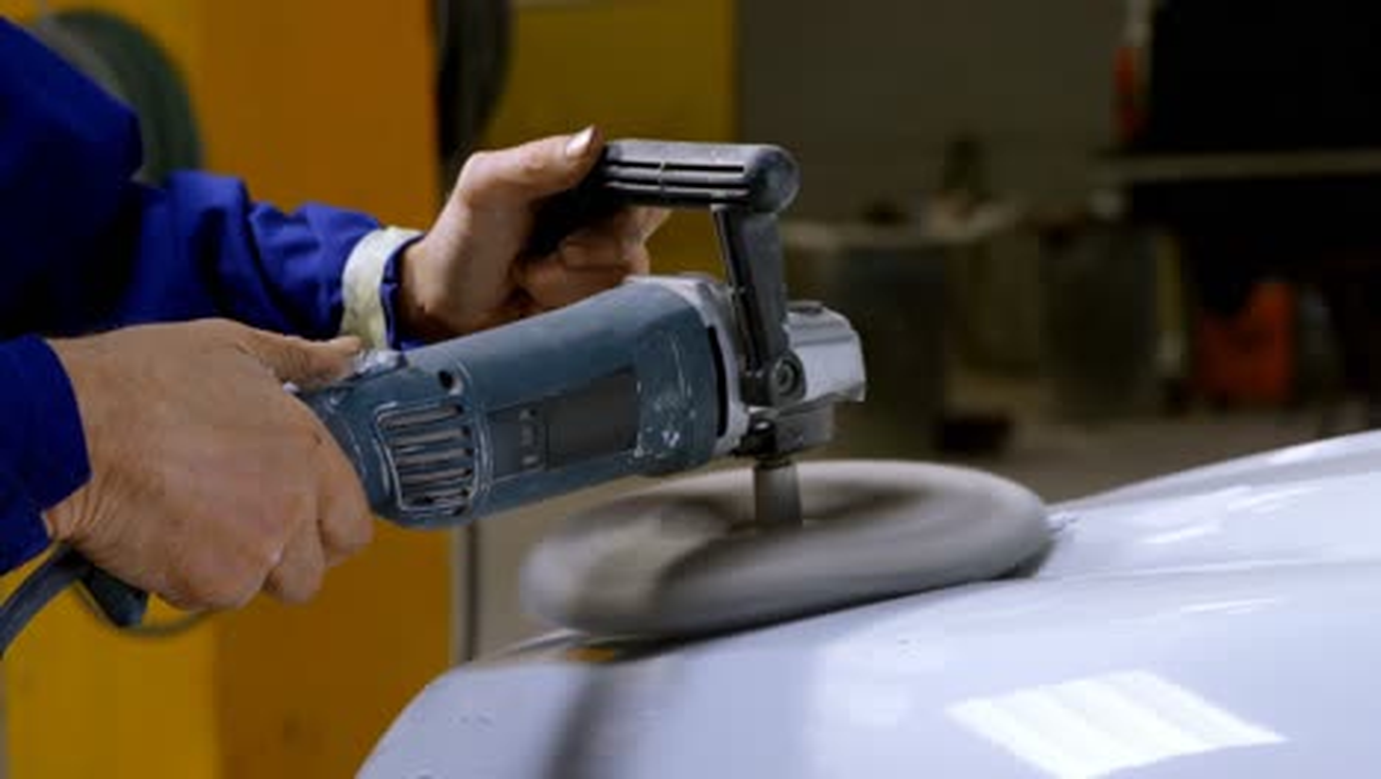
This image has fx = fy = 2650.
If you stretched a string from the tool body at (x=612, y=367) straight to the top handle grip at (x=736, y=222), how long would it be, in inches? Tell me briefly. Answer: Around 2.6 inches, point to point.
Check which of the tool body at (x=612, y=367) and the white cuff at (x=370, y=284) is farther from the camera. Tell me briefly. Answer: The white cuff is more distant.
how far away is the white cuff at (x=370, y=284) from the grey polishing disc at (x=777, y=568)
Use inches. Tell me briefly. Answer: Straight line: 12.0 inches.
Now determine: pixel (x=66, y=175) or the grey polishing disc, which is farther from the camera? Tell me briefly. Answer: I'd go with pixel (x=66, y=175).
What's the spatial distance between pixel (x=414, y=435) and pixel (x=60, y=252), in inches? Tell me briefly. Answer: The distance is about 12.9 inches.
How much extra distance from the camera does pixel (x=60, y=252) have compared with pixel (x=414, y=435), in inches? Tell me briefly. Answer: Pixel (x=60, y=252) sits 10.4 inches further back.
